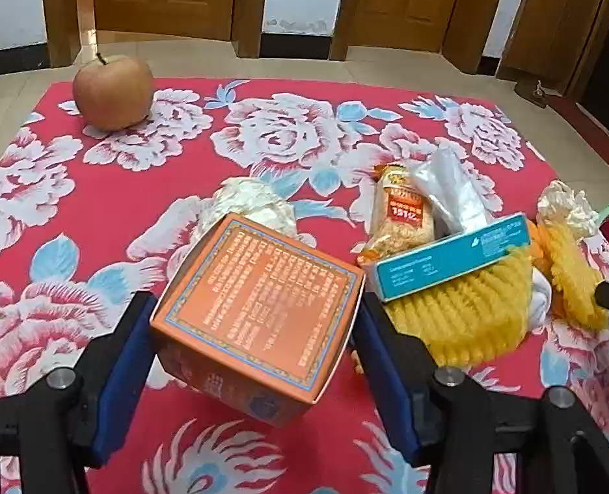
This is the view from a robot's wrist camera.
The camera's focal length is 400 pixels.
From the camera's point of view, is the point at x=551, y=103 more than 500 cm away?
No
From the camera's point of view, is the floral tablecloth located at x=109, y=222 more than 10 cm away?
Yes
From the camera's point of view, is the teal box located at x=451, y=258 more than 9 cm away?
Yes
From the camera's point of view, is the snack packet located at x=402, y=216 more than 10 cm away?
Yes
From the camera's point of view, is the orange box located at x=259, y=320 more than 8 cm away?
Yes
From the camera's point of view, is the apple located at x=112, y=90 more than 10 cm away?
Yes
